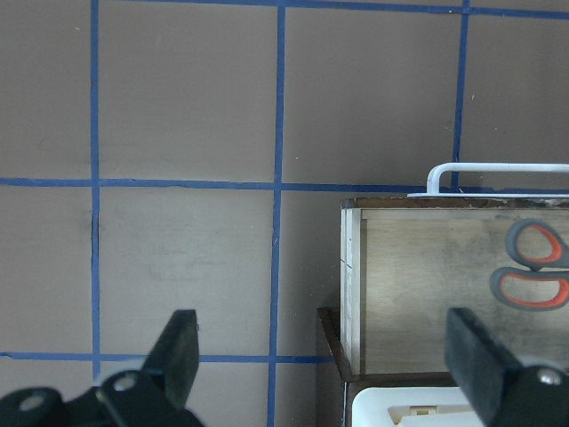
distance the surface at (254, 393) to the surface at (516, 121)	515 mm
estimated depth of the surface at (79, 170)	545 mm
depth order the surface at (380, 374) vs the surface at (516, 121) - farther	The surface at (516, 121)
